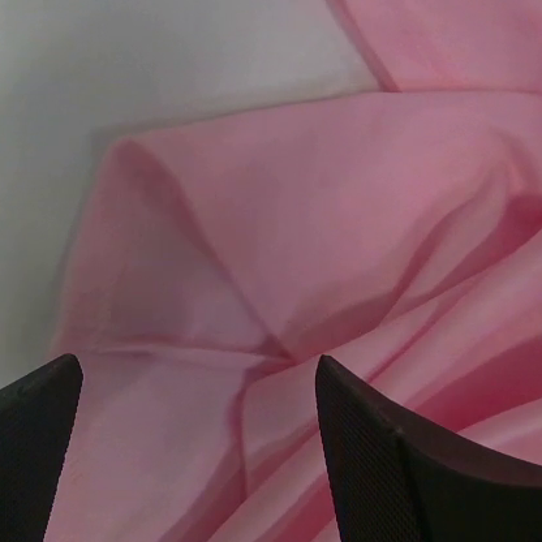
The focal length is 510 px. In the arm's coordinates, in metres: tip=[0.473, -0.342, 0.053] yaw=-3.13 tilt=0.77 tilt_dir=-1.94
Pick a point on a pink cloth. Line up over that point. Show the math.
Pink cloth: pixel (433, 237)
Going straight down, the gripper lands at: (167, 339)
Error right in the image ~ 0.111 m
Error up in the image ~ 0.035 m
Image right, in the arm's axes = (cos(yaw), sin(yaw)) = (cos(-3.13), sin(-3.13)) = (-1.000, -0.012)
Image up, in the arm's axes = (-sin(yaw), cos(yaw)) = (0.012, -1.000)
Move = error right * image right + error up * image up = 0.111 * (-1.000, -0.012) + 0.035 * (0.012, -1.000) = (-0.111, -0.036) m
Goal = tip + move = (0.473, -0.342) + (-0.111, -0.036) = (0.362, -0.378) m
Distance to move = sqrt((-0.111)**2 + (-0.036)**2) = 0.117 m
Lined up already (within 0.02 m)? 0.117 >= 0.02, so no
